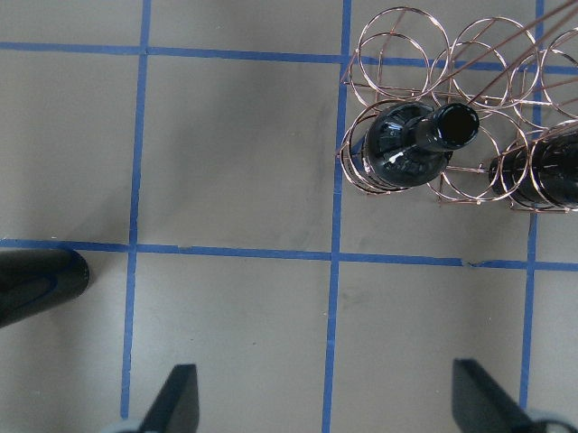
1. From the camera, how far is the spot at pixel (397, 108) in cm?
33.8
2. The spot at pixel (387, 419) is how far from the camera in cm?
50.4
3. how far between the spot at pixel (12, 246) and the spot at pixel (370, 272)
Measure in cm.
43.5
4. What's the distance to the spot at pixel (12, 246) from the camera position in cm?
50.3
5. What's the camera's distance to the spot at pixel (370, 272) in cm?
50.4
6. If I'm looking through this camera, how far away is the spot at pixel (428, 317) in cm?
50.4
